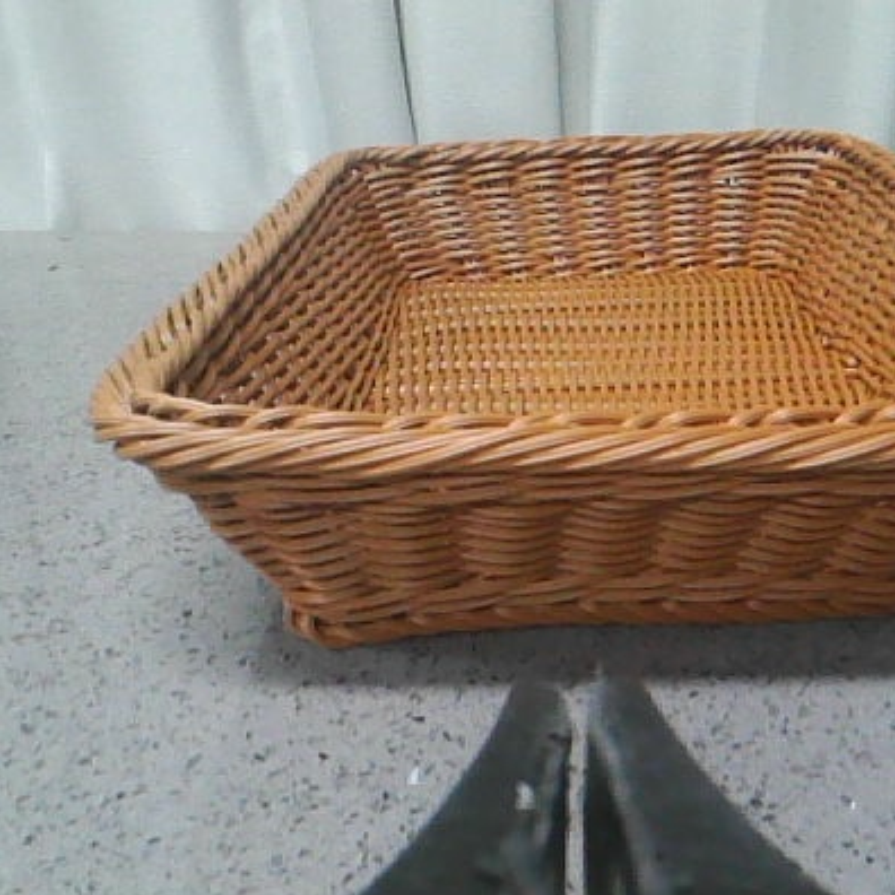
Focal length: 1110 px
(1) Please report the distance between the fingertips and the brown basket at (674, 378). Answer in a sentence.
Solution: From the end effector fingertips to the brown basket it is 28.5 cm.
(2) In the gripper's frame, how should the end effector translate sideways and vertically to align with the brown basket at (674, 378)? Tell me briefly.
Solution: Shift 4.0 cm right and 2.6 cm down.
